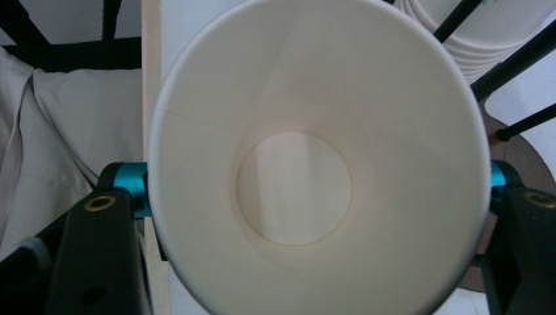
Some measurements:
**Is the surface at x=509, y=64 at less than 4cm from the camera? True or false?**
false

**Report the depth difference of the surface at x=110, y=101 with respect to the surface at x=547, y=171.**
15.8cm

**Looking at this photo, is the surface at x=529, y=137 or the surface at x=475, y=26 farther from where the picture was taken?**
the surface at x=529, y=137

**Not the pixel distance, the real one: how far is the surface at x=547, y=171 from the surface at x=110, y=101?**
39.8cm

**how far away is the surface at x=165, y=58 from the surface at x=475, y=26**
17.9cm

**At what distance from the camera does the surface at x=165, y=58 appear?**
19.3cm

